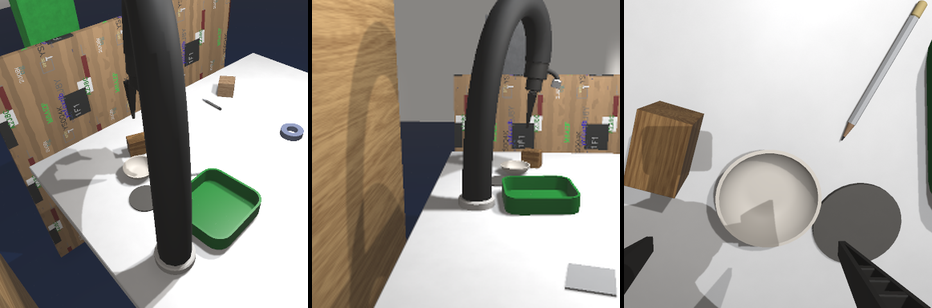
<question>Straight-line distance, the pencil at x=885, y=65 to the coaster at x=857, y=221? Reply in plain English.</question>
<answer>As the crow flies, the pencil at x=885, y=65 to the coaster at x=857, y=221 is 14 centimeters.</answer>
<question>What is the depth value of the pencil at x=885, y=65? Reply in plain English.</question>
<answer>From the viewpoint of this photo, the pencil at x=885, y=65 is 25 centimeters away.</answer>
<question>Say which is more distant from the camera: the coaster at x=857, y=221 or the block at x=662, y=148. Reply in plain English.</question>
<answer>Of the two, the coaster at x=857, y=221 and the block at x=662, y=148, the farther is the coaster.</answer>
<question>How far is the spot at pixel x=870, y=163 from me, looking through this camera? Reply in plain English.</question>
<answer>The spot at pixel x=870, y=163 appears at a camera distance of 28 centimeters.</answer>
<question>How much is the distance from the block at x=662, y=148 to the bowl at x=768, y=198? Reply in plain English.</question>
<answer>The estimated distance from the bowl at x=768, y=198 to the block at x=662, y=148 is 11 centimeters.</answer>
<question>From where this photo was taken, how far away is the bowl at x=768, y=198? Reply in plain English.</question>
<answer>The distance between the camera and the bowl at x=768, y=198 comes out to 27 centimeters.</answer>
<question>Compute the norm of the vector from the spot at pixel x=931, y=297 to the spot at pixel x=870, y=163. Reply in plain English.</question>
<answer>The distance of the spot at pixel x=931, y=297 from the spot at pixel x=870, y=163 is about 17 centimeters.</answer>
<question>please estimate depth for the spot at pixel x=666, y=70
Reply in plain English.</question>
<answer>The distance between the lens and the spot at pixel x=666, y=70 is 24 centimeters.</answer>
